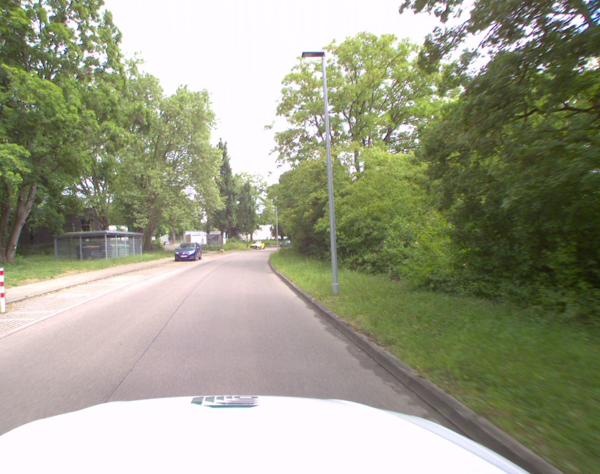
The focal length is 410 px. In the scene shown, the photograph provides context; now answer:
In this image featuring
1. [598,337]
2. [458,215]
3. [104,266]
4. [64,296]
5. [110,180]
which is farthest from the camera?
[110,180]

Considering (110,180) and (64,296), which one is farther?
(110,180)

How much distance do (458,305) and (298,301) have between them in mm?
3873

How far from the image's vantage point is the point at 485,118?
24.7 ft

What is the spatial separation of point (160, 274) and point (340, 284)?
11.0 m

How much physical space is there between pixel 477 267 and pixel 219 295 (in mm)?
6437

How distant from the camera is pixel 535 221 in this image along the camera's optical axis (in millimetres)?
8617

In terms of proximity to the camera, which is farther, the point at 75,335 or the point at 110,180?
the point at 110,180

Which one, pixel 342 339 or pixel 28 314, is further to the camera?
pixel 28 314

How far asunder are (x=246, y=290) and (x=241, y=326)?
544 centimetres

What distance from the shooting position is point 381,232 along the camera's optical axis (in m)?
14.3

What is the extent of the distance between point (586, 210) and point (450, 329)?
3584mm

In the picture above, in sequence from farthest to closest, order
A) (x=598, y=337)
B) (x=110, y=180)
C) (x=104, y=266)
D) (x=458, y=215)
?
(x=110, y=180)
(x=104, y=266)
(x=458, y=215)
(x=598, y=337)

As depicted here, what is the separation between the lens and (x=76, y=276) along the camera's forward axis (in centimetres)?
1740

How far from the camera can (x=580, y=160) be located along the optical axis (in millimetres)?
6381

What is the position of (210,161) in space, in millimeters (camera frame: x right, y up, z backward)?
(-9243, 7555, -40380)

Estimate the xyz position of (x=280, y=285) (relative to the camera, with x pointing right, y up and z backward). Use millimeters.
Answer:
(-826, -1691, -14777)

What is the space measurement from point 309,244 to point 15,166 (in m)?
19.0

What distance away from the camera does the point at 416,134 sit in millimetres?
11287

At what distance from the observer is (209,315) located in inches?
336

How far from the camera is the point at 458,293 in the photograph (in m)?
10.3

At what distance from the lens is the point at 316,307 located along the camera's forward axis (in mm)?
9365

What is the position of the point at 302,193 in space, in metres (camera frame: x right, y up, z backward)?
(-0.08, 2.33, -22.71)
